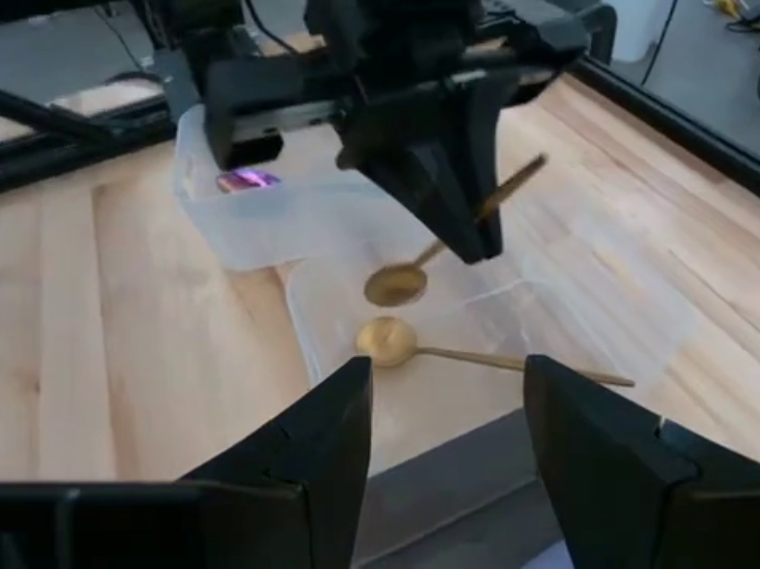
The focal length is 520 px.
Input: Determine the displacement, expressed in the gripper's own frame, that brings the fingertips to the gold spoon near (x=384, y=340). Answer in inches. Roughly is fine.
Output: The TCP reaches the gold spoon near (x=384, y=340) after a tool-frame translation of 1 in to the left, 4 in down and 9 in forward.
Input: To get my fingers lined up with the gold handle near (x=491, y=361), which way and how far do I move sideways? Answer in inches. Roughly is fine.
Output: Centering the tool tip on the gold handle near (x=491, y=361) calls for a sideways translation of 2 in to the right.
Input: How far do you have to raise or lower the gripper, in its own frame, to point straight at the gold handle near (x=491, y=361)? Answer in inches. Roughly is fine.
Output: The gripper's vertical error to the gold handle near (x=491, y=361), expressed in its own frame, is 5 in down.
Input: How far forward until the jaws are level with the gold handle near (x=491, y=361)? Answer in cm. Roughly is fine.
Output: Counting only the direction the gripper points, the gold handle near (x=491, y=361) is ahead of the jaw tips by 22 cm.
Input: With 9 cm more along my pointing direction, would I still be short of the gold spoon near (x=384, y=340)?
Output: Yes.
